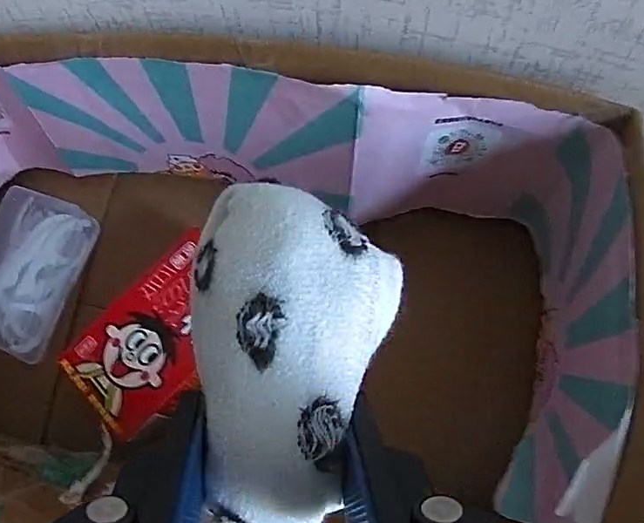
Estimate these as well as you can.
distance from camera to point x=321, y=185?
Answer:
9.3 inches.
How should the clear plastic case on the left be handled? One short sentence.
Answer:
Grip it gently by its sides and keep it level so the white items inside don't spill.
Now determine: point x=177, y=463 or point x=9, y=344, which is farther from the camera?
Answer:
Point x=9, y=344.
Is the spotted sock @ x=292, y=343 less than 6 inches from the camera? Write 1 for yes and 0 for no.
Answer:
1
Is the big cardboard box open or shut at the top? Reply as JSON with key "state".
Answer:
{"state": "open"}
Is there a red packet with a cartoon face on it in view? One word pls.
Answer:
Yes
